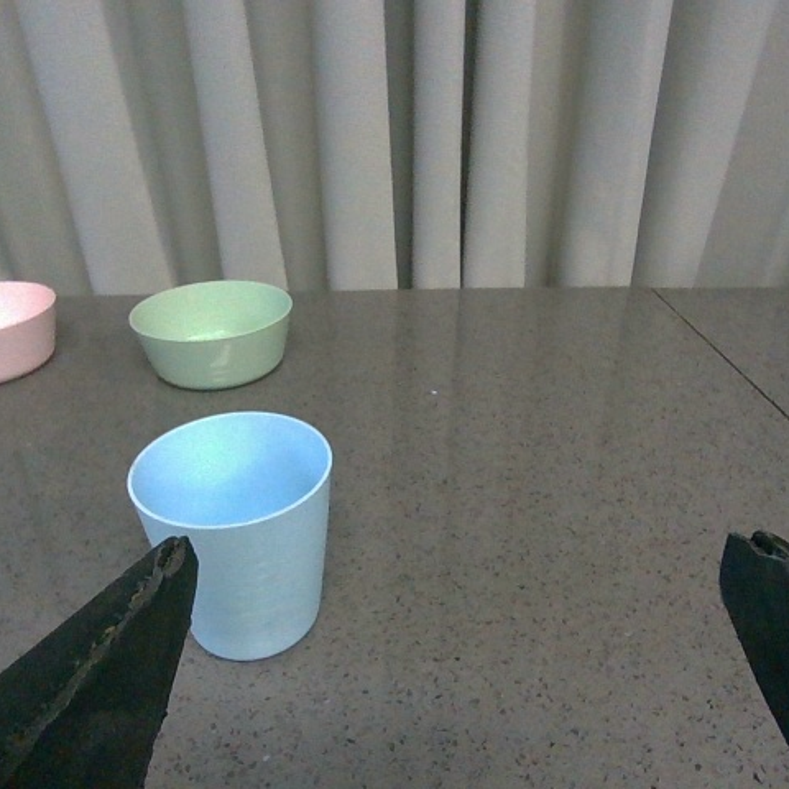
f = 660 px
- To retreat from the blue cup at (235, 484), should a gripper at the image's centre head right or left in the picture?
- right
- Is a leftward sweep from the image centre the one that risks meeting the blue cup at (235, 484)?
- yes
